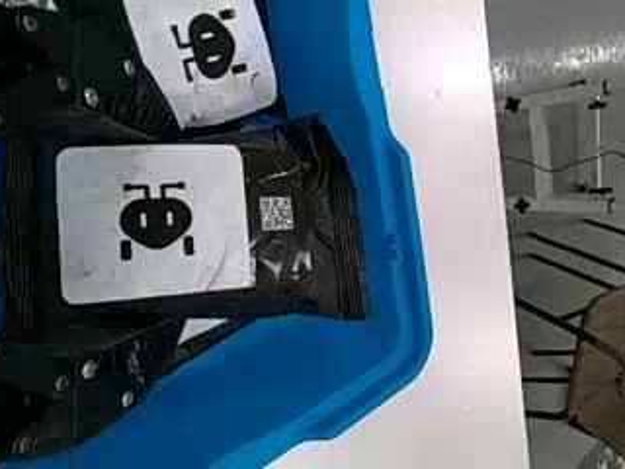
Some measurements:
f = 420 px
[request] What's the camera's distance to point [540, 403]? Roughly is fine.
[reply] 1.96 metres
[request] Depth reading at point [96, 225]? Roughly is fine.
[reply] 0.14 metres
[request] Give me the depth of point [112, 280]. Roughly is fine.
[reply] 0.15 metres
[request] Judge whether point [399, 385] lies more than 0.4 metres away from the camera. (yes/no)
[reply] No
[request] how far is it point [540, 403] to point [586, 358]
Roughly is fine.
[reply] 0.87 metres
